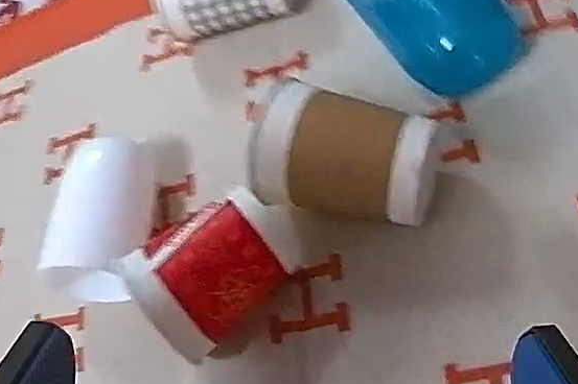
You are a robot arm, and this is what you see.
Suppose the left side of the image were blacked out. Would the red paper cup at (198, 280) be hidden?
yes
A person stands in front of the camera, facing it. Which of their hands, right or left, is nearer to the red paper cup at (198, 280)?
right
